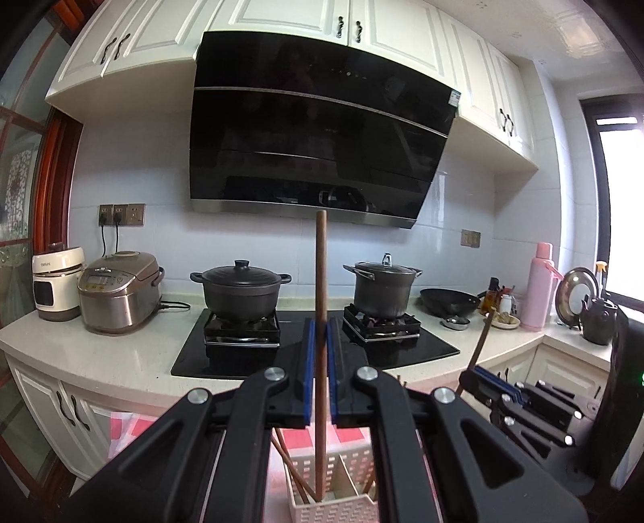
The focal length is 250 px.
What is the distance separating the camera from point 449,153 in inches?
45.05

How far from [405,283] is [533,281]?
0.67m

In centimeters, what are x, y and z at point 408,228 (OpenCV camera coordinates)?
(38.4, -15.9, 103.6)

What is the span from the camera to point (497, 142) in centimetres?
82.3

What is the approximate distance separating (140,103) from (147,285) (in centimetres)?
73.3

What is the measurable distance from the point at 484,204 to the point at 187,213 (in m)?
1.59

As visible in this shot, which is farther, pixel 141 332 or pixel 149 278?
pixel 149 278

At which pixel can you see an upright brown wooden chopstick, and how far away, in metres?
(321,282), 0.139 metres

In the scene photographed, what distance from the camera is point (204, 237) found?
0.91 meters

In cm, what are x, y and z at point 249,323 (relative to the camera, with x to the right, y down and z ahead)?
(-20.0, 16.3, 66.5)

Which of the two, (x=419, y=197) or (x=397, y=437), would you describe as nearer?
(x=397, y=437)

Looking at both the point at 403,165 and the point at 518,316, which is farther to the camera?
the point at 518,316

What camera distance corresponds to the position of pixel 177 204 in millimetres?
856

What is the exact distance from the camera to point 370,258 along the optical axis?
3.626 ft

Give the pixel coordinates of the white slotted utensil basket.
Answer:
(334, 509)

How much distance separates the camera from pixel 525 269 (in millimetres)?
1066

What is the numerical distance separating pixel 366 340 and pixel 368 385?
2.264 feet

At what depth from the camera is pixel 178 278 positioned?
0.90 metres

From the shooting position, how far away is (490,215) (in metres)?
1.28
